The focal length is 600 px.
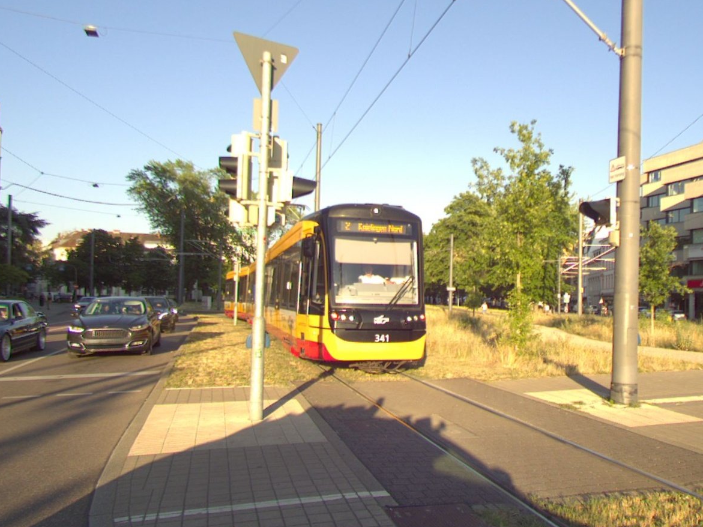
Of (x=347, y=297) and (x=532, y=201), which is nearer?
(x=347, y=297)

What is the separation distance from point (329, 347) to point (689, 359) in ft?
31.3

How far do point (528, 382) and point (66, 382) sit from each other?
8.25 meters

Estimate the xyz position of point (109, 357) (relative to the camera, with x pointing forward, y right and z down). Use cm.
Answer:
(1570, -598, 230)

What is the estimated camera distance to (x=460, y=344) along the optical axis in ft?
64.9

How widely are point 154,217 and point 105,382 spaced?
75973 millimetres

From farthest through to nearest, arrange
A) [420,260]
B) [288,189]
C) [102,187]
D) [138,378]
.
1. [102,187]
2. [420,260]
3. [138,378]
4. [288,189]

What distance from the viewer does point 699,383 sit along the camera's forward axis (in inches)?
393

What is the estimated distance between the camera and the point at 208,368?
487 inches

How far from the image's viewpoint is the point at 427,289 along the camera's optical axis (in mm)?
12045

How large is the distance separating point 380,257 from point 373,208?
0.94 m

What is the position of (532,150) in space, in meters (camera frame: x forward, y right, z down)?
(13.95, 4.32, -2.62)

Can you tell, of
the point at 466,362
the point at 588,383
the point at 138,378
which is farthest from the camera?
the point at 466,362

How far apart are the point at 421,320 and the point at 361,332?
1.18 meters

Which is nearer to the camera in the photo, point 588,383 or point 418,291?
point 588,383

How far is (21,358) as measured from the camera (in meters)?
16.1

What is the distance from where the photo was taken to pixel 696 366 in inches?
493

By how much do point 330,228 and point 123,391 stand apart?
452 cm

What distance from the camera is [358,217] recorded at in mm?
11857

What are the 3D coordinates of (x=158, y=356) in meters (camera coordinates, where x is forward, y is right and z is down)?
(15.92, -4.86, 2.33)

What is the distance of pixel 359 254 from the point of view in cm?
1188

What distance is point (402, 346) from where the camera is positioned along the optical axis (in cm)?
1121
